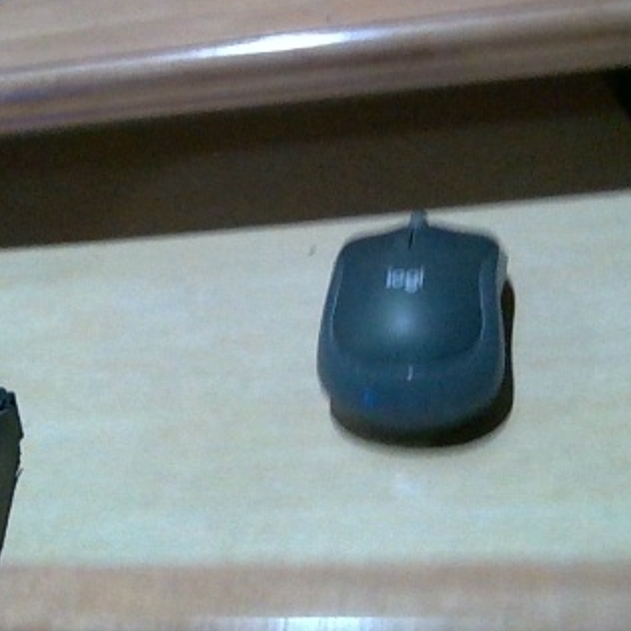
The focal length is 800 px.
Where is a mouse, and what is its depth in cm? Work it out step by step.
Position in the image: (413, 353)
Opposite edges: (321, 328), (503, 328)
Apparent size = 503 - 321 = 182 px
Physical size ~ 5.4 cm
Depth = focal length * physical size / apparent size = 800 * 5.4 / 182 = 23.7 cm
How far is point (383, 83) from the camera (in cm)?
31.2
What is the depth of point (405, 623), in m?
0.177
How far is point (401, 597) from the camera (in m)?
0.182
